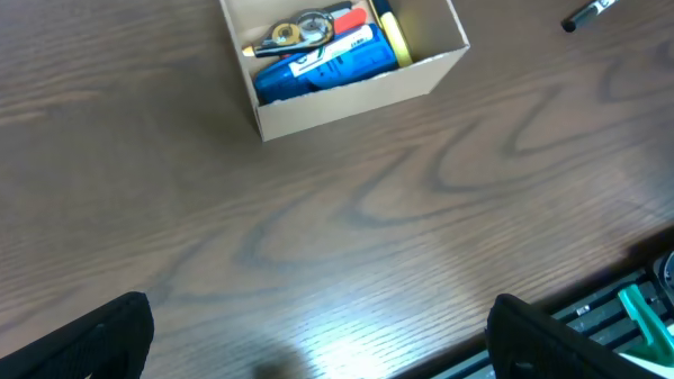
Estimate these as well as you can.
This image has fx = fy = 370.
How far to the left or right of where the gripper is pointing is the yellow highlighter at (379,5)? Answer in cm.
right 6.9

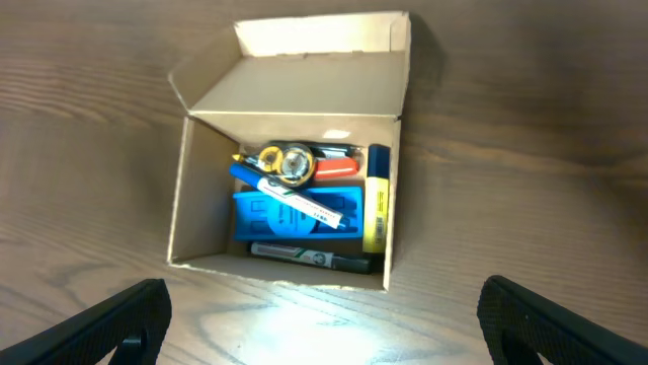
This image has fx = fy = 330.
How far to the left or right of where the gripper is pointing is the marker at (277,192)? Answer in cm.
left 4.5

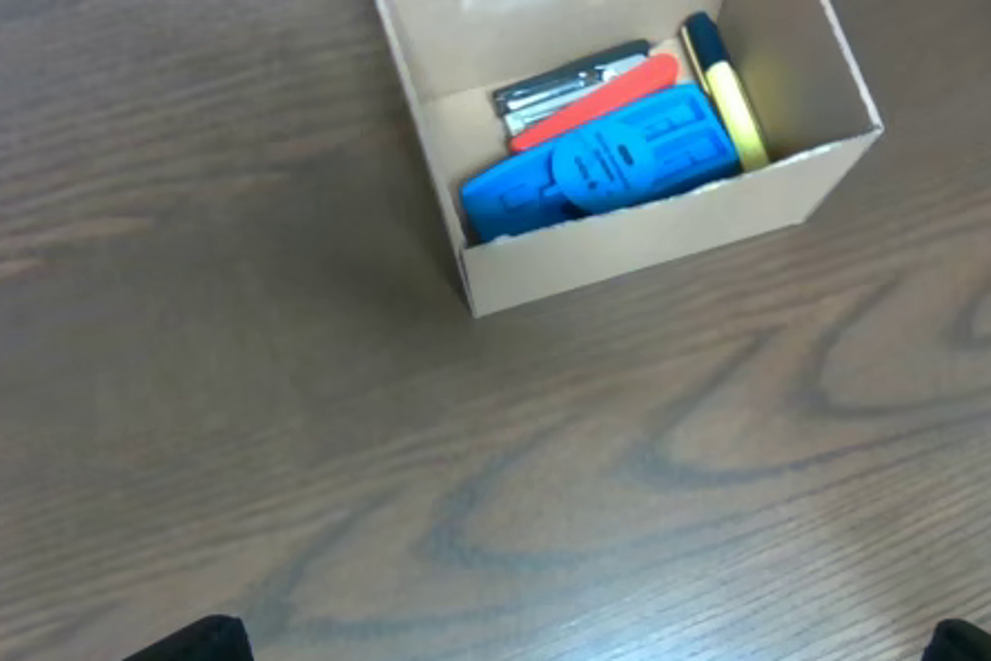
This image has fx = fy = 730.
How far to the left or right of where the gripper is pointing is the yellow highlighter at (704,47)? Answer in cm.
right 6.8

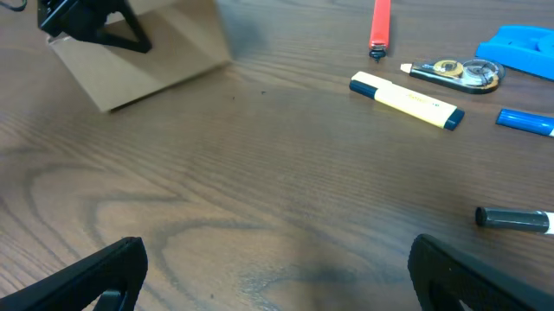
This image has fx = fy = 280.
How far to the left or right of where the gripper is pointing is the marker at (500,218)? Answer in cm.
right 15.8

